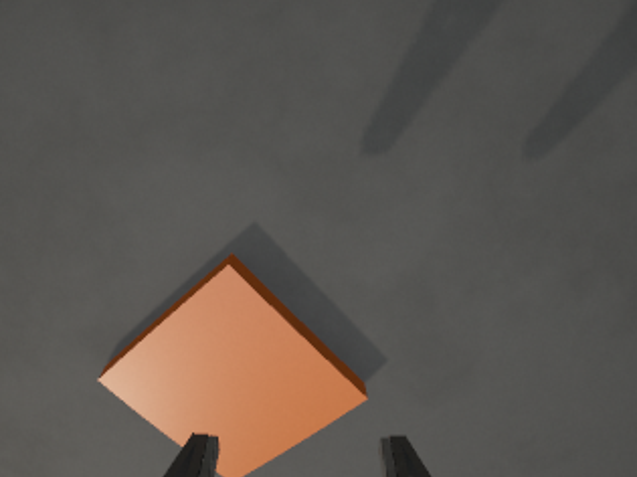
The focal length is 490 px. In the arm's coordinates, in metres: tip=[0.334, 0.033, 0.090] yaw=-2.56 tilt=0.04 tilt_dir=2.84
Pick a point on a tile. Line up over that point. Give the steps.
Tile: pixel (233, 372)
Where the gripper would land: (298, 347)
Gap right in the picture ~ -0.017 m
Gap up in the picture ~ -0.008 m
Picture right, in the arm's axes = (cos(yaw), sin(yaw)) = (cos(-2.56), sin(-2.56)) = (-0.836, -0.549)
Picture up, in the arm's axes = (-sin(yaw), cos(yaw)) = (0.549, -0.836)
Move = gap right * picture right + gap up * picture up = -0.017 * (-0.836, -0.549) + (-0.008) * (0.549, -0.836) = (0.010, 0.016) m
Target = tip + move = (0.334, 0.033) + (0.010, 0.016) = (0.344, 0.049) m
Length of the move = sqrt(0.010**2 + 0.016**2) = 0.019 m
Already lined up (within 0.02 m)? 0.019 < 0.02, so yes
